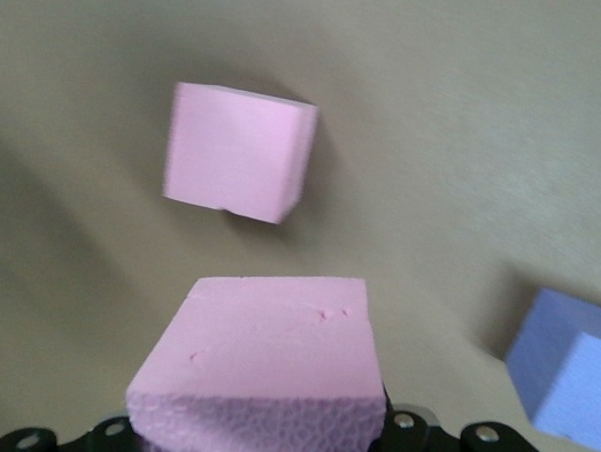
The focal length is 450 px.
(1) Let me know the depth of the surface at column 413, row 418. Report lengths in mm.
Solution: That's 114 mm.
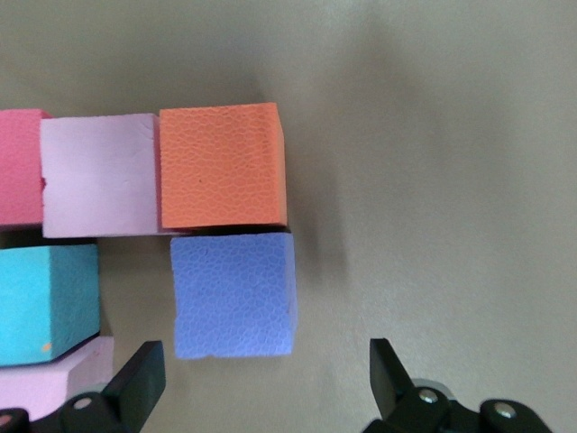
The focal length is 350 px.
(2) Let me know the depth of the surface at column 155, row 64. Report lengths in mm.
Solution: That's 234 mm.
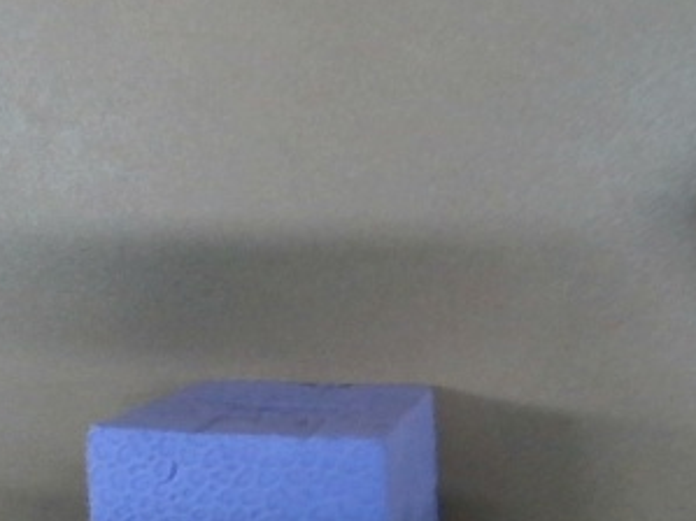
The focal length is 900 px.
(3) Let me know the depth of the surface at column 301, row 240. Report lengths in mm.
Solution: That's 220 mm.
